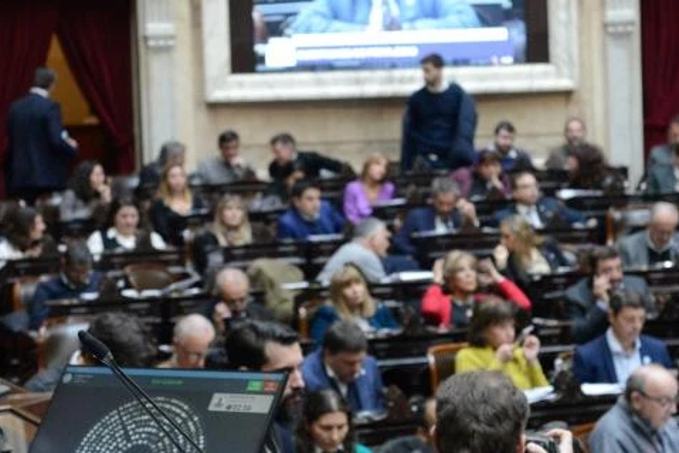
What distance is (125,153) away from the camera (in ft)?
53.9

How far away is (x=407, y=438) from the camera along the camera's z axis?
21.8ft

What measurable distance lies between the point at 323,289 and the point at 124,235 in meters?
2.01

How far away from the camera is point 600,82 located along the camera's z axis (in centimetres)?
1670

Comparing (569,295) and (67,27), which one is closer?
(569,295)

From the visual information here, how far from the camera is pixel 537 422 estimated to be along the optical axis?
750 cm

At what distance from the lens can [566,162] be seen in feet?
49.7

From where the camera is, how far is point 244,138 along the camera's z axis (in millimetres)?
15998

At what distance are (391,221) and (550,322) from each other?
302 cm

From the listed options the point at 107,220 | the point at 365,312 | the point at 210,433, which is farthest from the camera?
the point at 107,220

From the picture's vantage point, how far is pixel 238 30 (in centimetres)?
1586

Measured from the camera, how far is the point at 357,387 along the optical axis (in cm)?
784

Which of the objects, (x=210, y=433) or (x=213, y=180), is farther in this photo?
(x=213, y=180)

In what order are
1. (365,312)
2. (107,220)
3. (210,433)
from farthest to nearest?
(107,220) → (365,312) → (210,433)

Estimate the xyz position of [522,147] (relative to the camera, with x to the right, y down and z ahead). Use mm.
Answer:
(1672, -719, 16483)

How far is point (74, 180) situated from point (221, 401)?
32.6 feet

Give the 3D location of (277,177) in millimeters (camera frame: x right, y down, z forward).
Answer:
(-498, -390, 14366)

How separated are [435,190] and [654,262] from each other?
5.22 ft

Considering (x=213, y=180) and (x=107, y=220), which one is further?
(x=213, y=180)

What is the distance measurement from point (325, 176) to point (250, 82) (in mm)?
1593

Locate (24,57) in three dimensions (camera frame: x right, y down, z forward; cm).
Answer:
(-278, -150, 1589)

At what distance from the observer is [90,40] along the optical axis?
16.2 m

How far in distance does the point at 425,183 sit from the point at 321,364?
6.00 m
